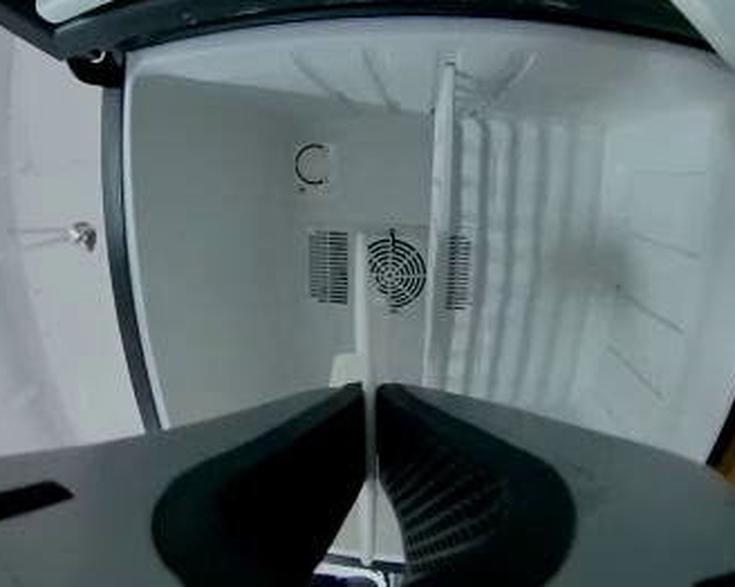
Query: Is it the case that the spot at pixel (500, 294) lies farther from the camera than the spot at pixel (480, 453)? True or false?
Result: true
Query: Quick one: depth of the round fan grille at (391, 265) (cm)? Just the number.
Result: 39.9
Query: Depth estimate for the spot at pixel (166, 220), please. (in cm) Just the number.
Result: 23.5
